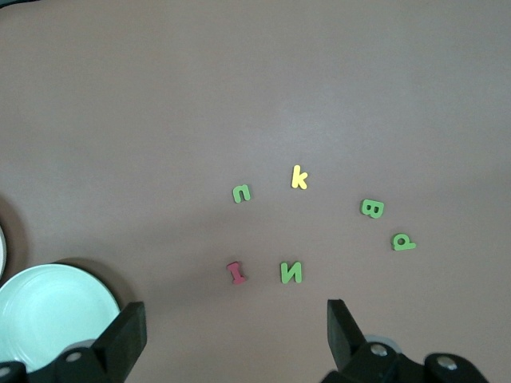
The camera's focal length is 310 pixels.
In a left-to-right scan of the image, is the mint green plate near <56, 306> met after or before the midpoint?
Before
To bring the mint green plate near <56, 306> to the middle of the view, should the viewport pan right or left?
Left
